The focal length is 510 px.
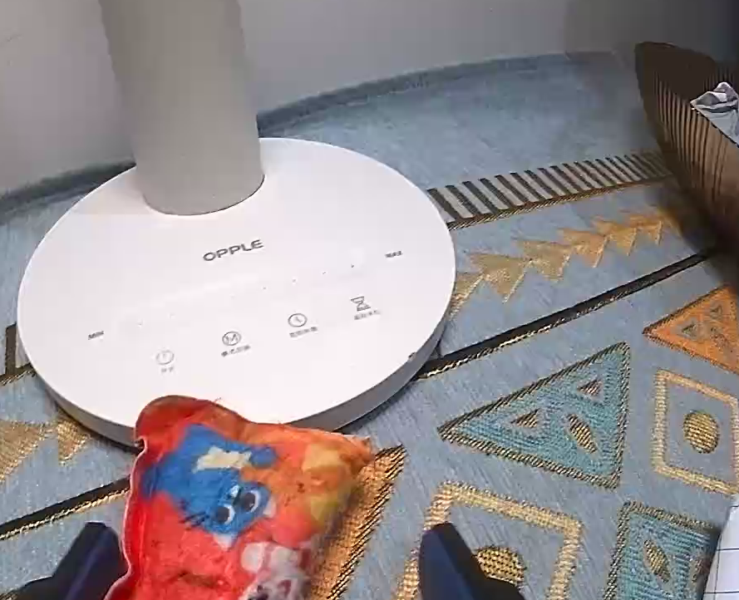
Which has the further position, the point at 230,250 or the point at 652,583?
the point at 230,250

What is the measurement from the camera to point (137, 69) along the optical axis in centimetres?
14.4

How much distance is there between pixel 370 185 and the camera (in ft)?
0.663

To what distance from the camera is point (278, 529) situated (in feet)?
0.300

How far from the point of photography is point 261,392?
13.0 centimetres

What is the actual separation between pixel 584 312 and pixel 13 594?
213 millimetres

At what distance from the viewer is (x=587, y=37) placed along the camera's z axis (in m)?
0.324

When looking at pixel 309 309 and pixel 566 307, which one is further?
pixel 566 307

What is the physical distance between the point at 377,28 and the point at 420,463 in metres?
0.228

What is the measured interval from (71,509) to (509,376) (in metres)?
0.139

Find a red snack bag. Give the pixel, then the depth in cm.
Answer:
(218, 582), 8.4 cm

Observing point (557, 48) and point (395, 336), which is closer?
point (395, 336)

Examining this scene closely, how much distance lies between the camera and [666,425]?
153 millimetres

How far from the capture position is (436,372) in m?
0.160

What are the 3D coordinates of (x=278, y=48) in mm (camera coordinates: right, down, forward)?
(-39, -130, 238)

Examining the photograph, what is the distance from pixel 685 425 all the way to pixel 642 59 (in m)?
0.195

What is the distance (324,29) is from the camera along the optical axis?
24.2 cm

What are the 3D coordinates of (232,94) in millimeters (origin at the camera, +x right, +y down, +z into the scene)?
(-44, -74, 165)
